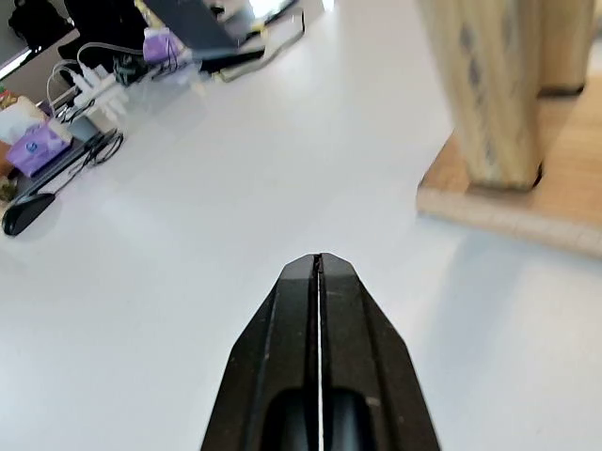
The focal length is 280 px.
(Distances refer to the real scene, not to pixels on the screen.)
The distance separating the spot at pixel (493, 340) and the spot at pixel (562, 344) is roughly 3.1 cm.
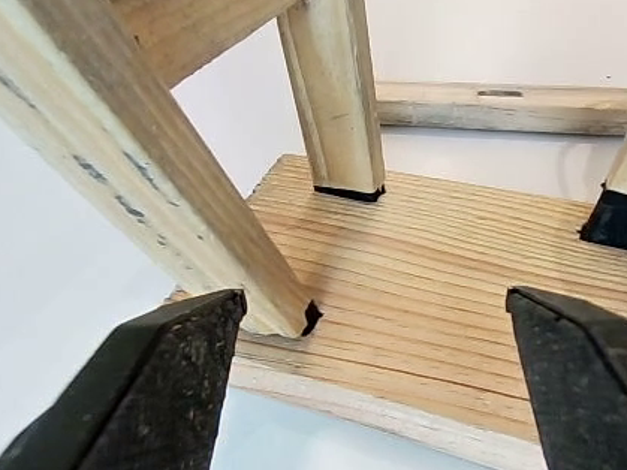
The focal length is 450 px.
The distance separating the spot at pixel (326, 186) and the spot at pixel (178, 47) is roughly 12.1 cm.
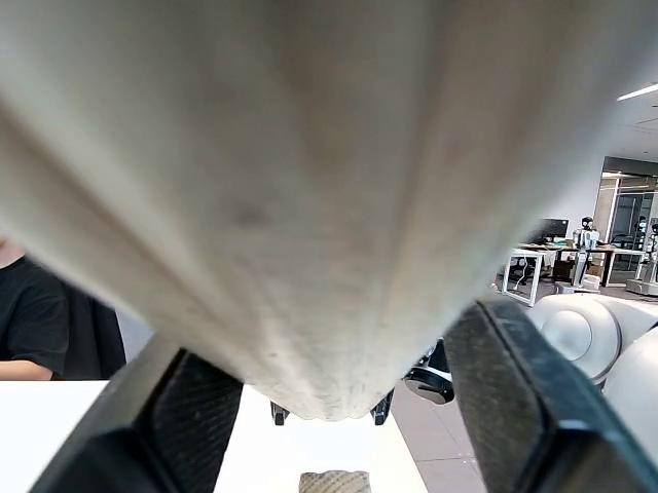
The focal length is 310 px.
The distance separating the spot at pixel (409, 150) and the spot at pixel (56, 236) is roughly 4.6 cm.
